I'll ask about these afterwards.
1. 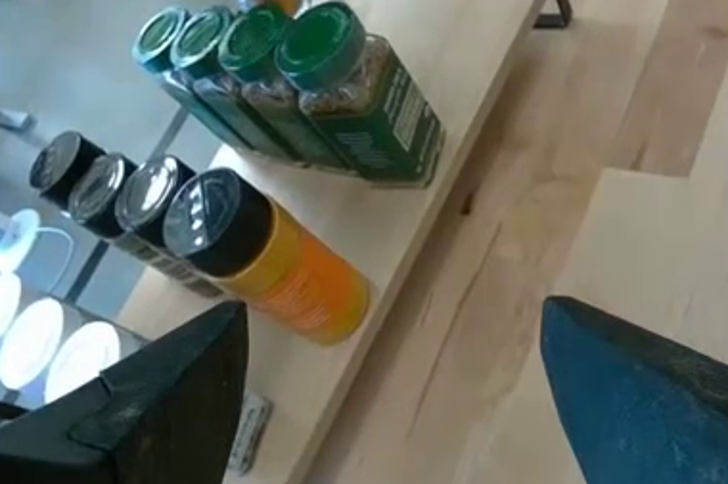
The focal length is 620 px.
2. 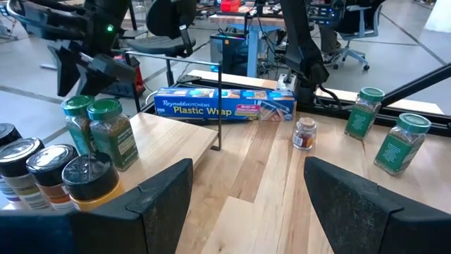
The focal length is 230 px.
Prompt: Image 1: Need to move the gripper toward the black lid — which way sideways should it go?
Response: left

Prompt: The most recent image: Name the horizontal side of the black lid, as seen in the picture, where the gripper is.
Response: right

